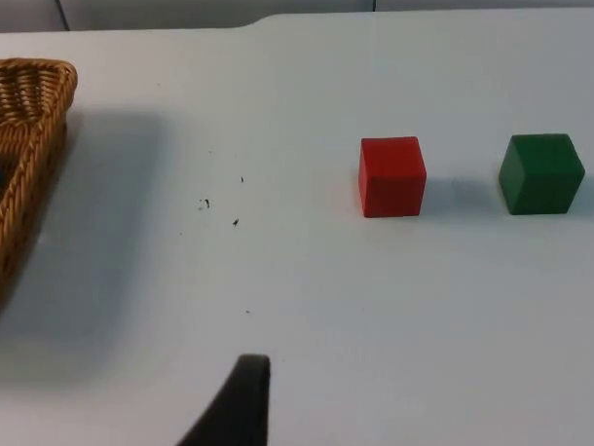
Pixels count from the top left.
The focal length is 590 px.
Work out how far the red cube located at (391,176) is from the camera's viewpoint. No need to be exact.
Roughly 0.49 m
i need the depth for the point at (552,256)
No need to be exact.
Roughly 0.49 m
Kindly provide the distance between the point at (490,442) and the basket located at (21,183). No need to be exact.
Roughly 0.39 m
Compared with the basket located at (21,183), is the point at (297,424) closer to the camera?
Yes
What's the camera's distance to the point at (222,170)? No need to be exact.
Roughly 0.57 m
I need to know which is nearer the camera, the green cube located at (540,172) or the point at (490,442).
The point at (490,442)
